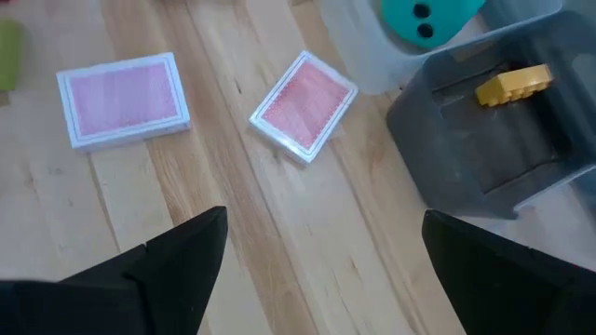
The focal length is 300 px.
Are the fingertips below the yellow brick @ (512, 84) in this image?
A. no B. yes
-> B
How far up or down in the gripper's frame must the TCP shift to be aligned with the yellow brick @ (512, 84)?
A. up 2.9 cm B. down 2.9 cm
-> A
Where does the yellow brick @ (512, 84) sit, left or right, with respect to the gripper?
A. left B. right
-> B
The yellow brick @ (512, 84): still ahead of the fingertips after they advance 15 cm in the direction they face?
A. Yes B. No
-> A
